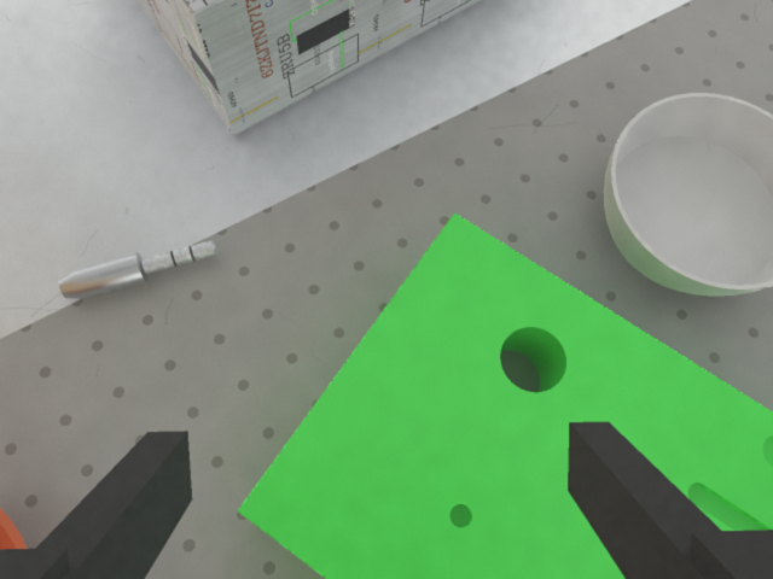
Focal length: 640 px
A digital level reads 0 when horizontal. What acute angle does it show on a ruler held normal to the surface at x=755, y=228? ~90°
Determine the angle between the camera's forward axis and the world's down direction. ~19°
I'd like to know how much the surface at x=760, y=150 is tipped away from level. ~74°
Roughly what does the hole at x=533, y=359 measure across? ~2.3 centimetres
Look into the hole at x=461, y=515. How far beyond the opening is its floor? ~0.4 centimetres
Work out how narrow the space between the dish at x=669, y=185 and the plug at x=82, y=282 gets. ~16.0 centimetres
